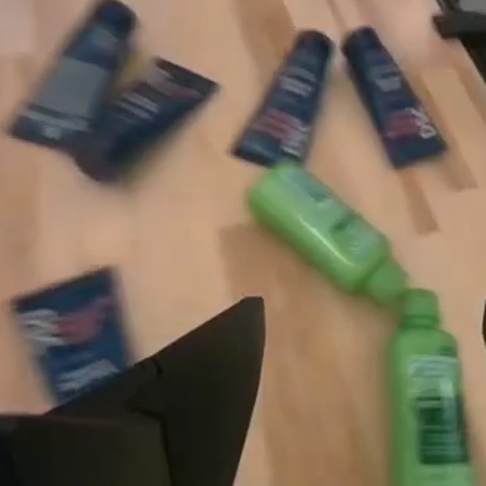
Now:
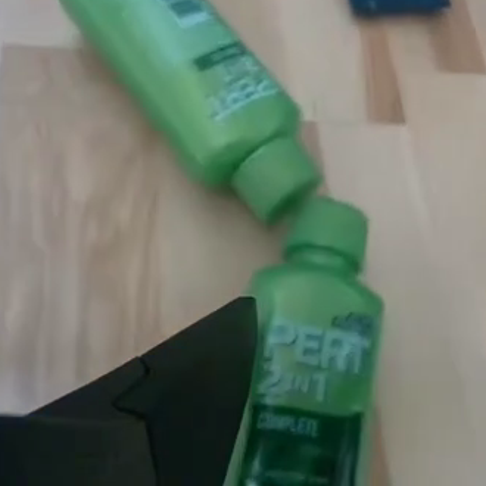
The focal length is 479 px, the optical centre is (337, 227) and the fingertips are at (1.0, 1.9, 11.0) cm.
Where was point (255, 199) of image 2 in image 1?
[379, 296]
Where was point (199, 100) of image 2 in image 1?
[340, 250]
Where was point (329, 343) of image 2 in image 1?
[438, 363]
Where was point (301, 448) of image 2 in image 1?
[436, 413]
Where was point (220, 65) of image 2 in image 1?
[347, 227]
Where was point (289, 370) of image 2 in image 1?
[423, 380]
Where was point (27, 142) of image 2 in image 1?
[245, 283]
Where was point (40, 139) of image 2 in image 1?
[252, 279]
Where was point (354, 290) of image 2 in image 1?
[440, 334]
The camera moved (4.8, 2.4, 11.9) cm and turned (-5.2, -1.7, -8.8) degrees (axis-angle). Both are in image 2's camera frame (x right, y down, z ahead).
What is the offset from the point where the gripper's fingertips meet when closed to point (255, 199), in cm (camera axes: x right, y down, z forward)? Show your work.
In image 1: (379, 296)
Lens distortion: small
Corrected for the turn = (379, 296) rotated by (5.2, 1.7, 8.8) degrees = (385, 259)
Parallax in x = 385 - 255 = 130 px
Pixels from centre = 385 - 337 = 48 px
Depth = (focal length * move right - pixels from centre * move ahead) / parallax = (479 * 4.8 - 48 * 11.9) / 130 = (2299.2 - 571.2) / 130 = 1728 / 130 = 13.3 cm
Right of the camera = (x - centre x) * depth / focal length = (255 - 337) * 13.3 / 479 = -2.3 cm
Down from the camera = (y - centre y) * depth / focal length = (199 - 227) * 13.3 / 479 = -0.8 cm
From the fingertips = (right, down, depth) - fingertips = (-2.3, -0.8, 13.3) - (1.0, 1.9, 11.0) = (-3.3, -2.7, 2.3) cm
Would the fingertips close on that exact spot? no
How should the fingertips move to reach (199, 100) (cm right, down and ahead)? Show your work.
In image 1: (340, 250)
Lens distortion: small
Corrected for the turn = (340, 250) rotated by (5.2, 1.7, 8.8) degrees = (354, 208)
Parallax in x = 354 - 199 = 155 px
Pixels from centre = 354 - 337 = 17 px
Depth = (focal length * move right - pixels from centre * move ahead) / parallax = (479 * 4.8 - 17 * 11.9) / 155 = (2299.2 - 202.3) / 155 = 2096.9 / 155 = 13.5 cm
Right of the camera = (x - centre x) * depth / focal length = (199 - 337) * 13.5 / 479 = -3.9 cm
Down from the camera = (y - centre y) * depth / focal length = (100 - 227) * 13.5 / 479 = -3.6 cm
From the fingertips = (right, down, depth) - fingertips = (-3.9, -3.6, 13.5) - (1.0, 1.9, 11.0) = (-4.9, -5.5, 2.5) cm
Would the fingertips close on that exact spot? no
